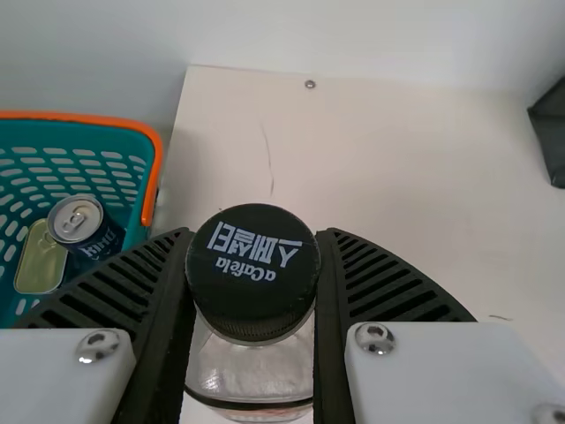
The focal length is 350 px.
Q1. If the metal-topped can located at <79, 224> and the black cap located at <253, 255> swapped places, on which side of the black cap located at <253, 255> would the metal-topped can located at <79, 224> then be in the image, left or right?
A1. right

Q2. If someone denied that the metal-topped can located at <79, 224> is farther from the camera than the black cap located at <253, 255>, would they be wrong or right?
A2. wrong

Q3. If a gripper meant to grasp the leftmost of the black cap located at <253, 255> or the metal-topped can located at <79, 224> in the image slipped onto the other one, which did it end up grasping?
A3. the black cap

